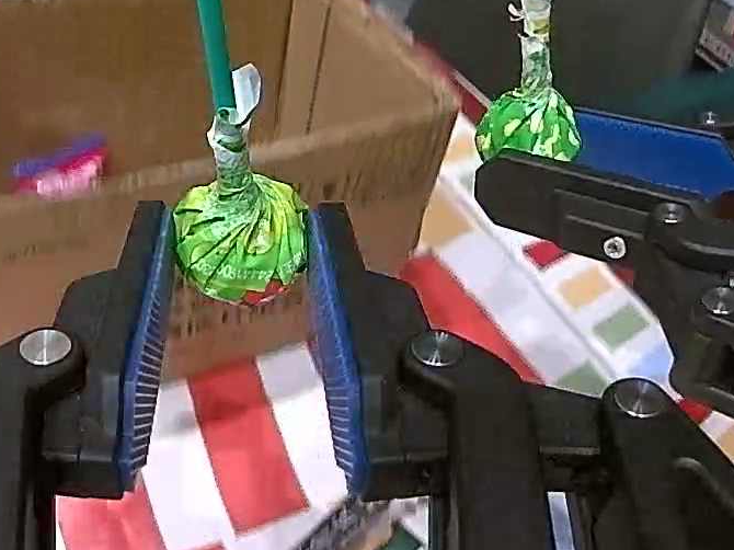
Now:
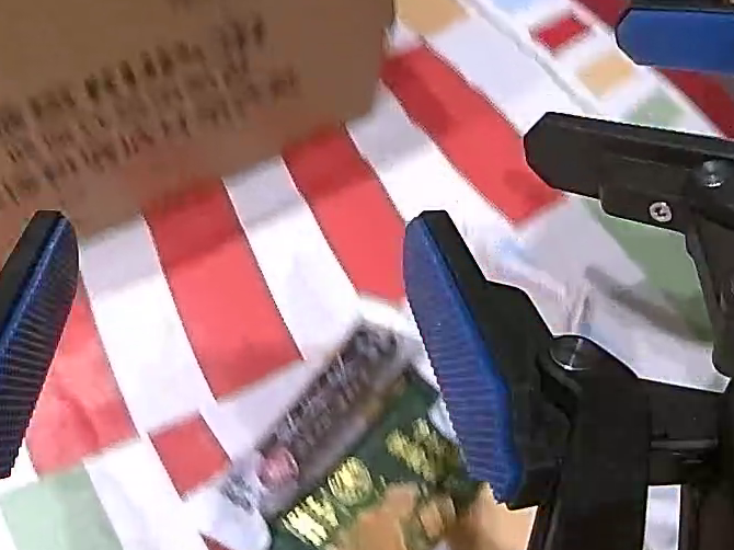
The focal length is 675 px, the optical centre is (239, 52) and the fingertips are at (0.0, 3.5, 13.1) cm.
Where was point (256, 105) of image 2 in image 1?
[296, 303]
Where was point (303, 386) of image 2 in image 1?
[311, 528]
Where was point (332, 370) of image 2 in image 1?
[337, 517]
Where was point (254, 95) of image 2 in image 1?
[296, 296]
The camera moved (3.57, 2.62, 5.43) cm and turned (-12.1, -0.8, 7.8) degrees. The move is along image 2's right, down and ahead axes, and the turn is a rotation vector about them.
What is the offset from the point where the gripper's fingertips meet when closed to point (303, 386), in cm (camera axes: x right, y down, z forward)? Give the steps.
Match in image 1: (311, 528)
Lens distortion: too large to triangulate
Depth by eye ≈ 22.6 cm
Right of the camera ≈ 2.3 cm
Down from the camera ≈ 12.3 cm
Offset = (right, down, depth) − fingertips = (2.3, 12.3, 22.6) − (0.0, 3.5, 13.1) = (2.3, 8.8, 9.5) cm
Between the fingers? no
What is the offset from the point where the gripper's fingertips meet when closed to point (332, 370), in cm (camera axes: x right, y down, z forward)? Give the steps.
Match in image 1: (337, 517)
Lens distortion: too large to triangulate
Depth by eye ≈ 21.5 cm
Right of the camera ≈ 3.2 cm
Down from the camera ≈ 11.1 cm
Offset = (right, down, depth) − fingertips = (3.2, 11.1, 21.5) − (0.0, 3.5, 13.1) = (3.2, 7.6, 8.4) cm
Between the fingers? no
